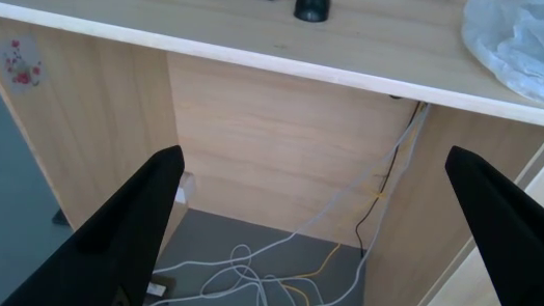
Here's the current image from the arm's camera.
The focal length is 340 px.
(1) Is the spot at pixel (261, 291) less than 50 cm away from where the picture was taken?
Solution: no
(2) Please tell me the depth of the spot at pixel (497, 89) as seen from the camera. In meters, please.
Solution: about 0.355 m
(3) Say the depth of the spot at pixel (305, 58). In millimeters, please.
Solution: about 366 mm
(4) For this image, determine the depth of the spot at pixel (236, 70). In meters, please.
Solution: about 0.913 m
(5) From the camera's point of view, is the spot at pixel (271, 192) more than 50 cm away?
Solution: yes
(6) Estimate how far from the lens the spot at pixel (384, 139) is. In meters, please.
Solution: about 0.931 m
